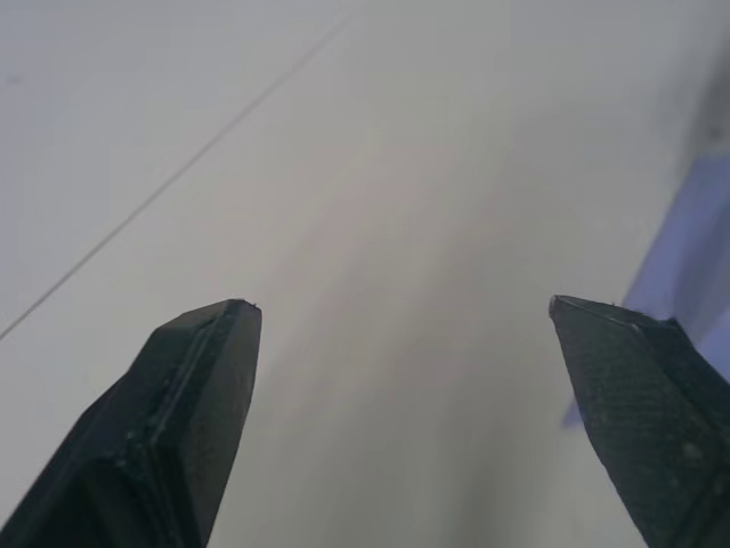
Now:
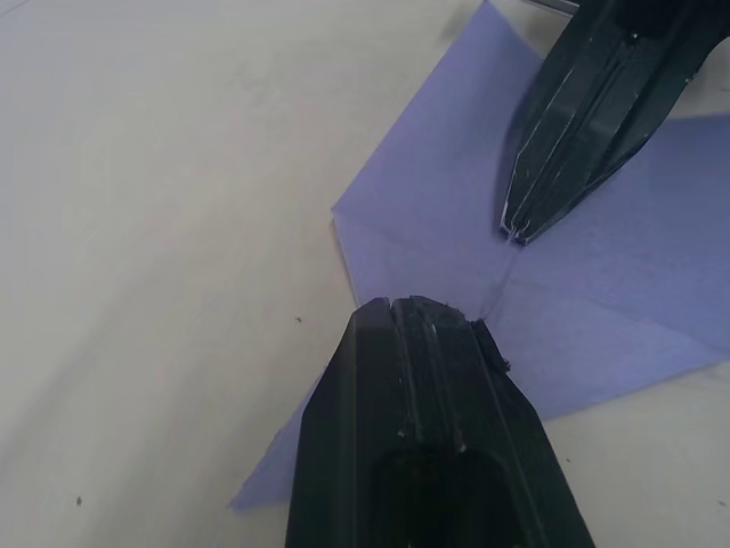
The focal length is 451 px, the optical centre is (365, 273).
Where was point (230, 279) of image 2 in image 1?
[495, 260]
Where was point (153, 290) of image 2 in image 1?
[443, 265]
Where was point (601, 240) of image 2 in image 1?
out of view
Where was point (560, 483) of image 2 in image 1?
on the gripper
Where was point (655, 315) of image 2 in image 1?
out of view
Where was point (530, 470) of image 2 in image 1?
on the gripper
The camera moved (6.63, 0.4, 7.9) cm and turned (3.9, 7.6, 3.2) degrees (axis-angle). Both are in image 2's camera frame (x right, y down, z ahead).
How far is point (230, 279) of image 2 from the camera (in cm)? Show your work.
Match in image 1: (495, 260)
Lens distortion: small
With the camera's turn undone = (495, 260) rotated by (-3.9, -7.6, -3.2) degrees = (432, 285)
Disparity in x = 432 - 230 = 202 px
Pixels from centre = 432 - 365 = 67 px
Depth = (focal length * move right - pixels from centre * move ahead) / disparity = (451 * 6.63 - 67 * 7.9) / 202 = (2990.13 - 529.3) / 202 = 2460.83 / 202 = 12.2 cm
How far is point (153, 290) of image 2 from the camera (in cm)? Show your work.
Match in image 1: (443, 265)
Lens distortion: small
With the camera's turn undone = (443, 265) rotated by (-3.9, -7.6, -3.2) degrees = (383, 293)
Disparity in x = 383 - 153 = 230 px
Pixels from centre = 383 - 365 = 18 px
Depth = (focal length * move right - pixels from centre * move ahead) / disparity = (451 * 6.63 - 18 * 7.9) / 230 = (2990.13 - 142.2) / 230 = 2847.93 / 230 = 12.4 cm
